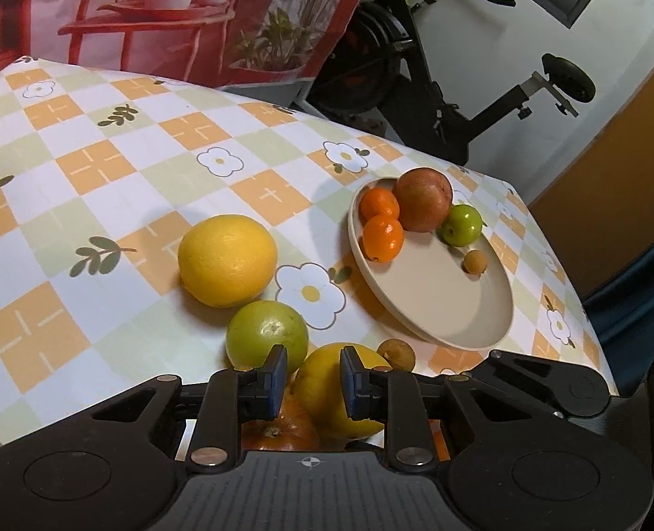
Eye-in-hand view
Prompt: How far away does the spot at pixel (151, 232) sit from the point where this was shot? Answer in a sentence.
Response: Looking through the camera, the spot at pixel (151, 232) is about 0.224 m away.

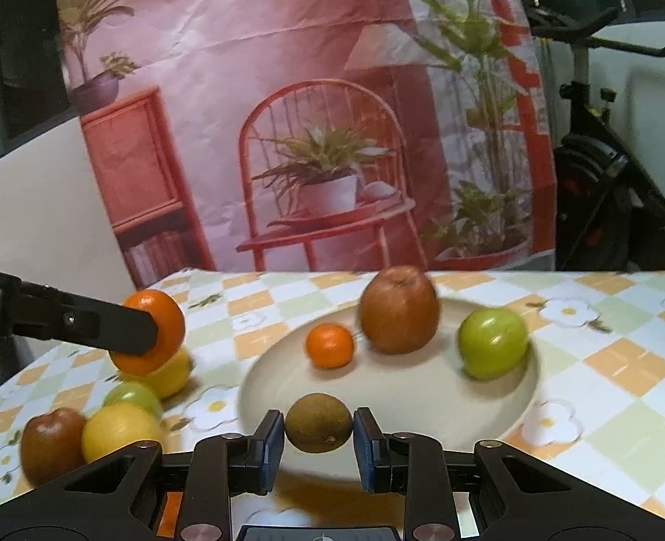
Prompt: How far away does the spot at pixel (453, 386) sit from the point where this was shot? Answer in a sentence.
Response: Looking through the camera, the spot at pixel (453, 386) is about 0.240 m away.

